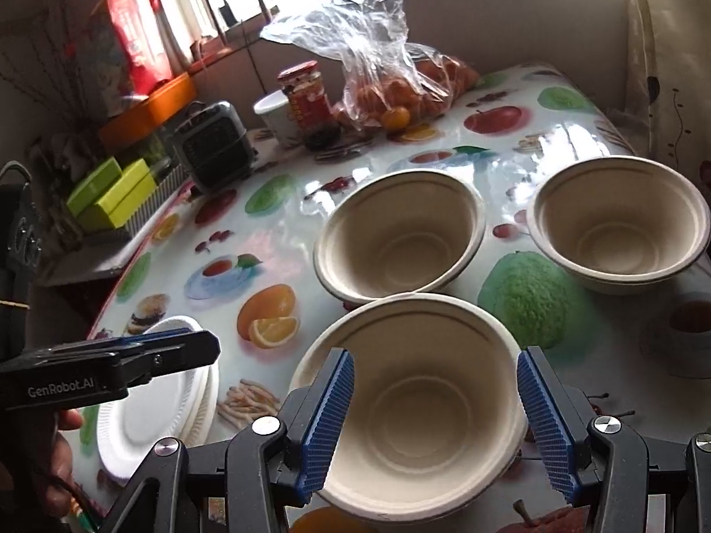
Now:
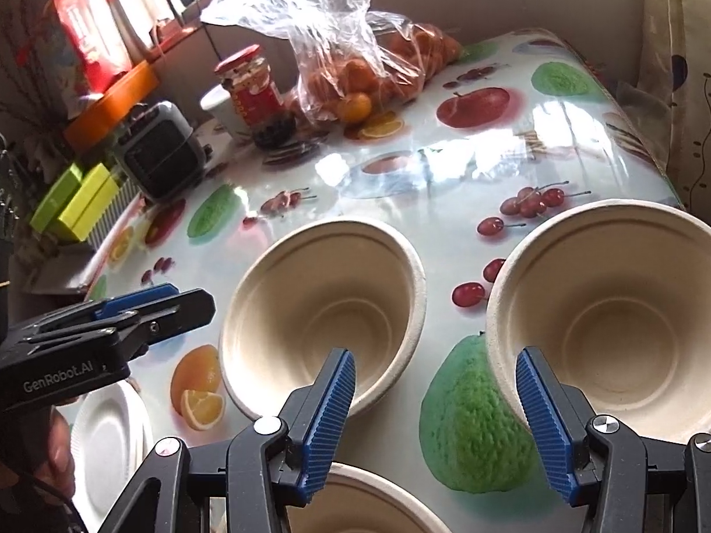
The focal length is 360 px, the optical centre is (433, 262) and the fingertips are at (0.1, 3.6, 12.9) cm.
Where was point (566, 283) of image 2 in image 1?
[574, 212]
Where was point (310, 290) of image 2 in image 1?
[382, 228]
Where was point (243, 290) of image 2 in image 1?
[329, 226]
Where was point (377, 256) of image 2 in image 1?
[443, 197]
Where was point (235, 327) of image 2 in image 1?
[326, 247]
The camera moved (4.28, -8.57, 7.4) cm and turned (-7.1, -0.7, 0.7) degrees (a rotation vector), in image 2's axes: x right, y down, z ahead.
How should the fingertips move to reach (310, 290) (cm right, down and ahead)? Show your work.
Same point in image 1: (382, 228)
Lens distortion: small
Corrected for the turn = (382, 228) rotated by (7.1, 0.7, -0.7) degrees = (385, 183)
Disparity in y = 183 - 290 = -107 px
Pixels from centre = 183 - 262 = -79 px
Depth = (focal length · move down - pixels from centre · move ahead) / disparity = (360 · (-8.57) - (-79) · 7.4) / (-107) = (-3085.2 - (-584.6)) / (-107) = -2500.6 / (-107) = 23.4 cm
Right of the camera ≈ -8.3 cm
Down from the camera ≈ 1.9 cm
From the fingertips = (right, down, depth) - fingertips = (-8.3, 1.9, 23.4) - (0.1, 3.6, 12.9) = (-8.4, -1.7, 10.5) cm
Between the fingers? no
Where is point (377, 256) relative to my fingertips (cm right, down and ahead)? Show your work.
Same point in image 1: (443, 197)
Lens distortion: small
Corrected for the turn = (443, 197) rotated by (7.1, 0.7, -0.7) degrees = (447, 149)
Disparity in y = 149 - 256 = -107 px
Pixels from centre = 149 - 262 = -113 px
Depth = (focal length · move down - pixels from centre · move ahead) / disparity = (360 · (-8.57) - (-113) · 7.4) / (-107) = (-3085.2 - (-836.2)) / (-107) = -2249 / (-107) = 21.0 cm
Right of the camera = (x - centre x) · depth / focal length = (377 - 433) · 21.0 / 360 = -3.3 cm
Down from the camera = (y - centre y) · depth / focal length = (256 - 262) · 21.0 / 360 = -0.3 cm
From the fingertips = (right, down, depth) - fingertips = (-3.3, -0.3, 21.0) - (0.1, 3.6, 12.9) = (-3.4, -3.9, 8.1) cm
Between the fingers? no
